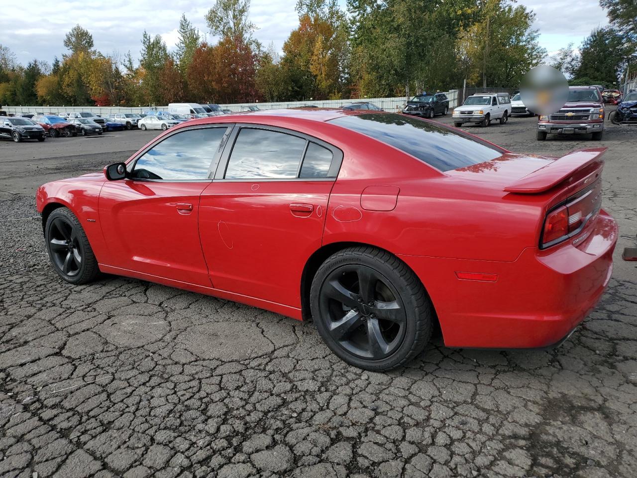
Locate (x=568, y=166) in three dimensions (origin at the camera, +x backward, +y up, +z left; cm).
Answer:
(-261, 39, -133)

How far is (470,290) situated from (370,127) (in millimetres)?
1330

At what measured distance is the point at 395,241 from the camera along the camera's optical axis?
2.59 metres

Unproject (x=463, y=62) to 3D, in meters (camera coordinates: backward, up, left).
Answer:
(-53.97, 19.41, -15.96)

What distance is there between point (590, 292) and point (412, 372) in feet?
3.47

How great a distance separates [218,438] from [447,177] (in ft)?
5.87

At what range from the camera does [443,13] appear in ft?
144

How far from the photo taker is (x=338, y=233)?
2766 millimetres

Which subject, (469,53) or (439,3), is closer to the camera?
(439,3)

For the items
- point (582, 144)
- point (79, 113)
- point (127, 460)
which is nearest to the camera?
point (127, 460)

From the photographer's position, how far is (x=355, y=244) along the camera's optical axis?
2.82 m

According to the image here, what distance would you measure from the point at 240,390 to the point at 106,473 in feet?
2.63

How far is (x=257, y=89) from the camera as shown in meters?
62.2

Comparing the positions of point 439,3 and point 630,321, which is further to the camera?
point 439,3

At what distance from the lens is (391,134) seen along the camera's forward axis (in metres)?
3.15

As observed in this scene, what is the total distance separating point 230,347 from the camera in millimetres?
3279

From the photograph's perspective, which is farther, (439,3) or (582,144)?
(439,3)

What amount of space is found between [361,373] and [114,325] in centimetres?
192

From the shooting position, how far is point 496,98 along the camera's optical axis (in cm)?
2727

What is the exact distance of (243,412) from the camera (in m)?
2.56

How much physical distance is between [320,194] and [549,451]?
5.65ft

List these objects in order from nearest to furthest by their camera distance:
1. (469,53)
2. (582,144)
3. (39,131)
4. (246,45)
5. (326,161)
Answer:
(326,161), (582,144), (39,131), (469,53), (246,45)

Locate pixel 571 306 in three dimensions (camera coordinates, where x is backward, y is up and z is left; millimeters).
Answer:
(-2381, -330, -1226)
